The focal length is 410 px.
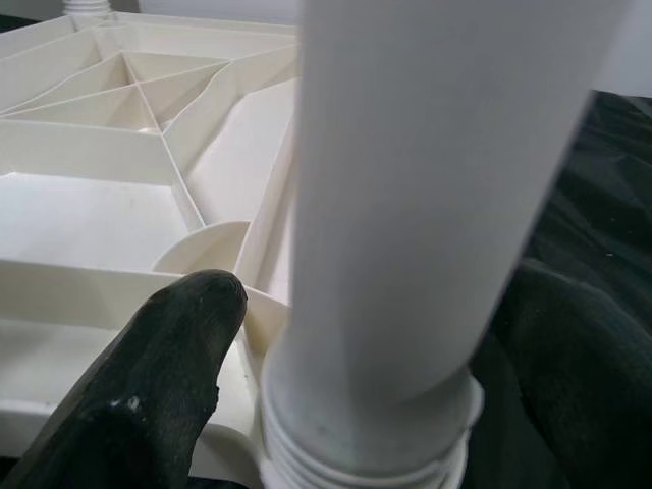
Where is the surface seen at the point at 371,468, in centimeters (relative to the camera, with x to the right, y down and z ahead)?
(0.9, 4.3, 7.7)

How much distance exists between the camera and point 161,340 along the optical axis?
6.5 centimetres

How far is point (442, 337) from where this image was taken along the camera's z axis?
0.070 meters

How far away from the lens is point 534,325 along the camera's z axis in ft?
0.242

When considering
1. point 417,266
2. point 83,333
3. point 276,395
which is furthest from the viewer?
point 83,333

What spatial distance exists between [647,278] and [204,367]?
261 millimetres

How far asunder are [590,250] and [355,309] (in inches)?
9.71

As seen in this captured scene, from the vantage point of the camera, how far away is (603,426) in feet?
0.198

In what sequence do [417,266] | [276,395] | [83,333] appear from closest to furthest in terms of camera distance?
[417,266]
[276,395]
[83,333]

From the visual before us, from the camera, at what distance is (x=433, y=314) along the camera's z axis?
66mm

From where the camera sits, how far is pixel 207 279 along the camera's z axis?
0.270 feet

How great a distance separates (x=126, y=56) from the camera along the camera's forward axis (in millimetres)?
384

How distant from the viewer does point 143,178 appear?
25.2cm

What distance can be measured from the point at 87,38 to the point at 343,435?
486mm

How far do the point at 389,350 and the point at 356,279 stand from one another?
0.015 meters

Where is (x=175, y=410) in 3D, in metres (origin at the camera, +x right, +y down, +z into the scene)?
(-0.023, 0.026, 0.063)

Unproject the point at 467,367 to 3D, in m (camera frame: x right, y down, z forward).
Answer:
(0.027, 0.025, 0.080)

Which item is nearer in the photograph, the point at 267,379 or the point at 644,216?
the point at 267,379

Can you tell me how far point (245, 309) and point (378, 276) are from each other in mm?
37

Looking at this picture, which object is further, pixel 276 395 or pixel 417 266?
pixel 276 395

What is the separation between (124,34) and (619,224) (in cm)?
48.8

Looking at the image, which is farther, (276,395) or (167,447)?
(276,395)

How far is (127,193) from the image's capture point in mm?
232
